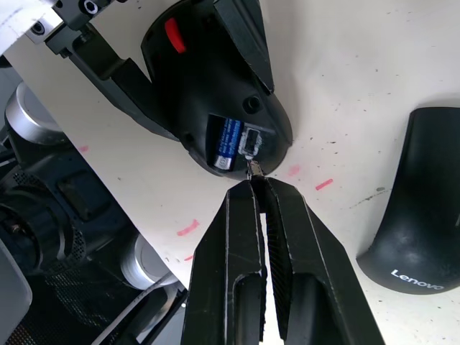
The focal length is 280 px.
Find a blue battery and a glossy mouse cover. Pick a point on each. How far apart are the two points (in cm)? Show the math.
Blue battery: at (226, 143), depth ≈ 15.3 cm
Glossy mouse cover: at (417, 209), depth ≈ 13.9 cm
Offset in the image plane ≈ 10.2 cm
Depth offset = 15.3 − 13.9 = 1.4 cm
Total distance = √(offset in the image plane² + depth offset²) = √(10.2² + 1.4²) = 10.3 cm
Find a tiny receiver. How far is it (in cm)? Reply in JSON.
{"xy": [254, 167], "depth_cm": 12.3}
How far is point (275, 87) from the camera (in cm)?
16.1
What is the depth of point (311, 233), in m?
0.068
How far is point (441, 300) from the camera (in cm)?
17.3
